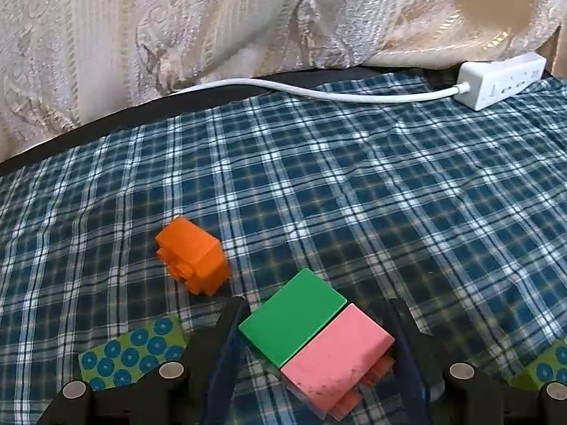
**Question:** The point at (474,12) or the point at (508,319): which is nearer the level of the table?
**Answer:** The point at (508,319)

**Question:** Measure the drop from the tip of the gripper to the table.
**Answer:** 3.6 centimetres

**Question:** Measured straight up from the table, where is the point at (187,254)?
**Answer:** 2.9 centimetres

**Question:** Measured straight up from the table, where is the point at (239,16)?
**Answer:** 8.5 centimetres

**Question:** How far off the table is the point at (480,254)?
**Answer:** 0.0 centimetres

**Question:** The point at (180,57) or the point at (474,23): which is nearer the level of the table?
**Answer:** The point at (180,57)

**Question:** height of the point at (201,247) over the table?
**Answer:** 3.0 centimetres

